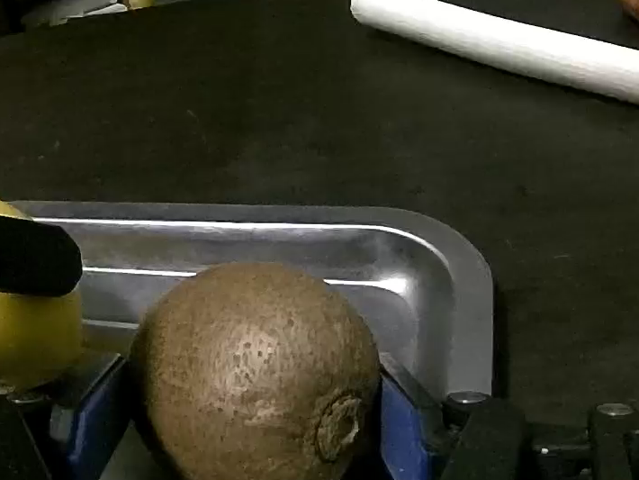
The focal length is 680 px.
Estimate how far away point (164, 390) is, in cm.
12.1
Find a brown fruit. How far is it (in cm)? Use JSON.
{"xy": [256, 364], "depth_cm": 11.7}
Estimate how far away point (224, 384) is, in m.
0.116
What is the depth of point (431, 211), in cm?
23.0
